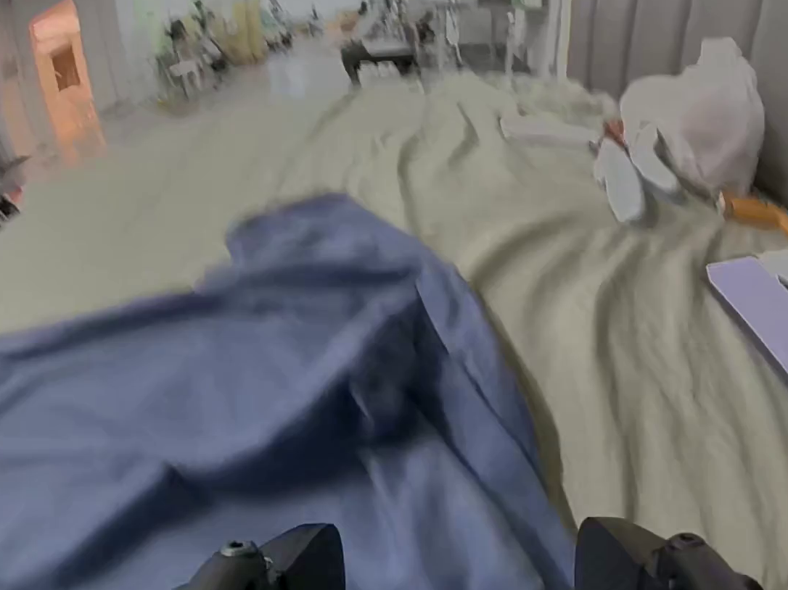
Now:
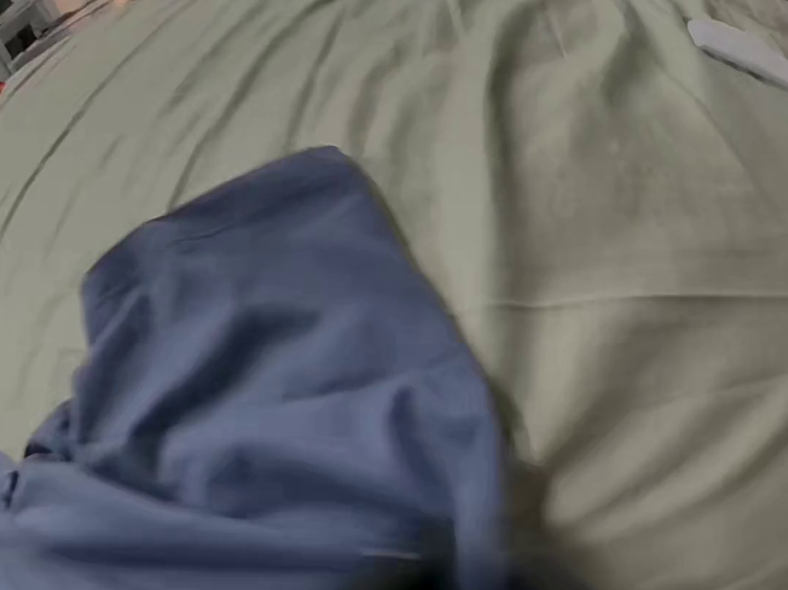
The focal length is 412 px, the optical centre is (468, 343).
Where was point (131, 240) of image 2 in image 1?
[248, 223]
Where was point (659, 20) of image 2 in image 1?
[486, 127]
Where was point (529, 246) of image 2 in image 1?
[416, 207]
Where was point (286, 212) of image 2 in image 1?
[323, 210]
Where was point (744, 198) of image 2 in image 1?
[510, 184]
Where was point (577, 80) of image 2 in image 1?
[436, 161]
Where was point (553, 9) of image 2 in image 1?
[428, 132]
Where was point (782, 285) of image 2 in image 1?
[525, 204]
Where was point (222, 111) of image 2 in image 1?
[273, 187]
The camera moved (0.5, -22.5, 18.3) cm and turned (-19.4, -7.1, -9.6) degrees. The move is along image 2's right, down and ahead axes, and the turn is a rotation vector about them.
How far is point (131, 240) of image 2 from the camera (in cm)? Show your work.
Match in image 1: (248, 223)
Lens distortion: too large to triangulate
Depth ≈ 14.0 cm
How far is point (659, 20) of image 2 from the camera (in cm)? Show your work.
Match in image 1: (486, 127)
Lens distortion: too large to triangulate
Depth ≈ 24.0 cm
